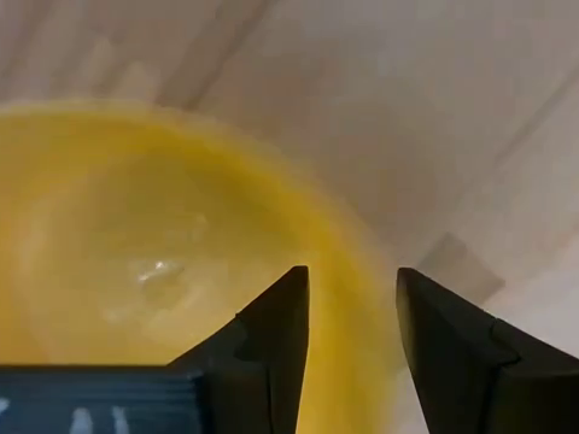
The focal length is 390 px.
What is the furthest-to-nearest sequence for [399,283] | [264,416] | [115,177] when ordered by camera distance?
[115,177] → [399,283] → [264,416]

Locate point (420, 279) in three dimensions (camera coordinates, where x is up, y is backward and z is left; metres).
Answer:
(-0.016, -0.095, -0.033)

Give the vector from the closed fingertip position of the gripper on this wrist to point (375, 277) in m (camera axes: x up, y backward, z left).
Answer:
(-0.001, -0.025, -0.010)

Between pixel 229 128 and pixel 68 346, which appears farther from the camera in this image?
pixel 68 346

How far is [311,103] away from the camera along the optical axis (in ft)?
0.374

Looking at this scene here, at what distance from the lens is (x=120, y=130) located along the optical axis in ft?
0.383

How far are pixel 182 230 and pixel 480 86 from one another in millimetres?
103

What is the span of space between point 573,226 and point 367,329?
0.270 ft

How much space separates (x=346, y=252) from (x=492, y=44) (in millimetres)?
78

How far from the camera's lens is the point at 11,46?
0.108m

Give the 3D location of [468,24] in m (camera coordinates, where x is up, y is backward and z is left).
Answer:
(0.055, -0.108, -0.051)

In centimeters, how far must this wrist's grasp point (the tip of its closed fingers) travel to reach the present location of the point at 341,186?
3.3

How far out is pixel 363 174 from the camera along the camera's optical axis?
12.1 centimetres

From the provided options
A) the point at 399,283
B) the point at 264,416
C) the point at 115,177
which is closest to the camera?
the point at 264,416

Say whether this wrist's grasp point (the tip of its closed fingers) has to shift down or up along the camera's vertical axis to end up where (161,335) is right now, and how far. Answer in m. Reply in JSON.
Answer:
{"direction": "down", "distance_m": 0.021}

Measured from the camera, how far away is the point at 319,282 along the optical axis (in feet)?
0.445

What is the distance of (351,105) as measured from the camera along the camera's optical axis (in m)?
0.114

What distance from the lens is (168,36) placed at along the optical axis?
0.108m

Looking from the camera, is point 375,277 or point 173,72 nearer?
point 173,72

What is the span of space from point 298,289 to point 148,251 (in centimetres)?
6.4

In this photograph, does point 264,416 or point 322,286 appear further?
point 322,286

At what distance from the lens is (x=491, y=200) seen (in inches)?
4.94

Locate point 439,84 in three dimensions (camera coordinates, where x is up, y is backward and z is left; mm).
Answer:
(39, -113, -45)

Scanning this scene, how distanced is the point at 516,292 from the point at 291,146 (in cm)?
9.9

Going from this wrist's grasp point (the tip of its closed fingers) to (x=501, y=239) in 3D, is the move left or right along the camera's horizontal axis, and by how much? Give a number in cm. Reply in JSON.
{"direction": "right", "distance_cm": 5.4}

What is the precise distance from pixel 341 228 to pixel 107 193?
2.90 inches

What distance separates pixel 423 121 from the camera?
0.382ft
